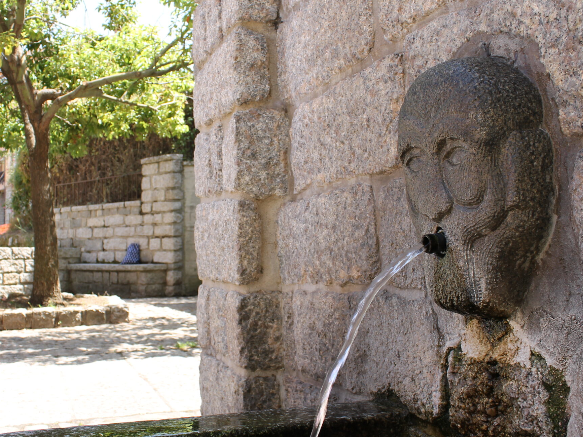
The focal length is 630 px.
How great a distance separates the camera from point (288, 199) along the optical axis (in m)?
2.44

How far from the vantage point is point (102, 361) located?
5.77m

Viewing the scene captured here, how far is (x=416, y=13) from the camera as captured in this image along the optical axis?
64.9 inches

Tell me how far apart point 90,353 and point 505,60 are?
18.5 feet

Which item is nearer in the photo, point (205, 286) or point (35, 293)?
point (205, 286)

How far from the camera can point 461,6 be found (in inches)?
58.9

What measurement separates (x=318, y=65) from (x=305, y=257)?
0.67 meters

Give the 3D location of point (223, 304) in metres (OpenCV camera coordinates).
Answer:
(-0.28, 0.35, 2.60)

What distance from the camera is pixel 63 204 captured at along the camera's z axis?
45.7ft

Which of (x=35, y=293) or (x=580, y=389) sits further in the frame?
(x=35, y=293)

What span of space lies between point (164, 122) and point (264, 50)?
7101 mm

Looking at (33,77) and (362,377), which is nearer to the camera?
(362,377)

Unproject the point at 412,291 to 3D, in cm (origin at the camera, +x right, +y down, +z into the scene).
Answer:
(33, 20, 173)

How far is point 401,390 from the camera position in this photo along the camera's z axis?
5.68ft

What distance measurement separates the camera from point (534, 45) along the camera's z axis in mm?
1278

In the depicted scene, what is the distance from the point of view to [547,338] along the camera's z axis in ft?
4.24

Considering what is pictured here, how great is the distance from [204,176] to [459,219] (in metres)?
1.71

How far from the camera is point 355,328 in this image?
171 cm

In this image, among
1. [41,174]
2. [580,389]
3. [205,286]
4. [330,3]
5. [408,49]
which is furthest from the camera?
[41,174]

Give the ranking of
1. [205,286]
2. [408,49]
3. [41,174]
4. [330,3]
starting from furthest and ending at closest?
1. [41,174]
2. [205,286]
3. [330,3]
4. [408,49]

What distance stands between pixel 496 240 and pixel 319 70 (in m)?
1.10

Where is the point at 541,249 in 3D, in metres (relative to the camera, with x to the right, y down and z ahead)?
(0.49, 0.06, 1.27)

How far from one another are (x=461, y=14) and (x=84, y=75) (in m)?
7.99
